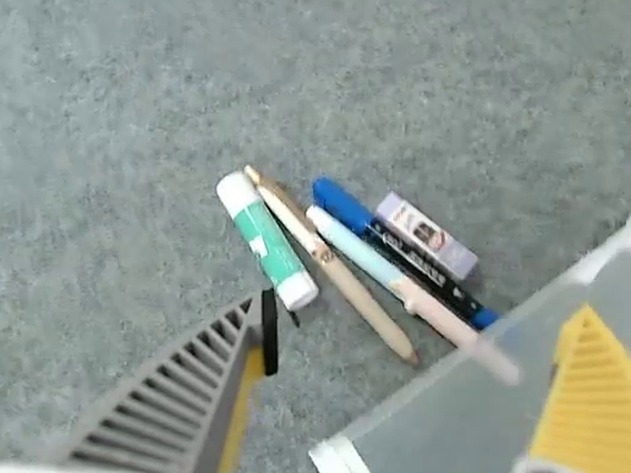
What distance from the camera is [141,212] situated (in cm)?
32.4

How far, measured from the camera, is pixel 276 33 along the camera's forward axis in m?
0.38

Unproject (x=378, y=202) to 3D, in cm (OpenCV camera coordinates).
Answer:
(3.8, -2.1, 33.4)

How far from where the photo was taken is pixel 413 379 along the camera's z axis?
0.972 feet

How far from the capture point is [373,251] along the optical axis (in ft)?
1.02

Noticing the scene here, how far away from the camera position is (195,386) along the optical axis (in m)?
0.10

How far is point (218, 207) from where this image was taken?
0.33m

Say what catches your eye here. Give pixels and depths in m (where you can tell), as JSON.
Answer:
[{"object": "small eraser", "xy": [426, 236], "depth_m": 0.312}, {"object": "clear pouch", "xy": [460, 429]}, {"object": "beige pen", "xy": [360, 297], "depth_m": 0.303}, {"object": "green-and-white glue stick", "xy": [267, 241], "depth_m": 0.304}, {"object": "pale blue pen", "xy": [395, 290], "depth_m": 0.305}]

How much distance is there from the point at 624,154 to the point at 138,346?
0.31 m

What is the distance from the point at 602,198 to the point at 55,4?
0.38 m

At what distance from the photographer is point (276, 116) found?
1.159ft

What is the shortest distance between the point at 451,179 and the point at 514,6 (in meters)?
0.15

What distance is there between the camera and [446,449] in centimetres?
28.4

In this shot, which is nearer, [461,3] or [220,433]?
[220,433]

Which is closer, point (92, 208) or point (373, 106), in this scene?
point (92, 208)

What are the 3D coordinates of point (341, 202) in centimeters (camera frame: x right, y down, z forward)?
(1.5, -2.0, 31.9)

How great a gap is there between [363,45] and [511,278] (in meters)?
0.18

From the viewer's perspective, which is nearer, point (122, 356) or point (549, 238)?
point (122, 356)
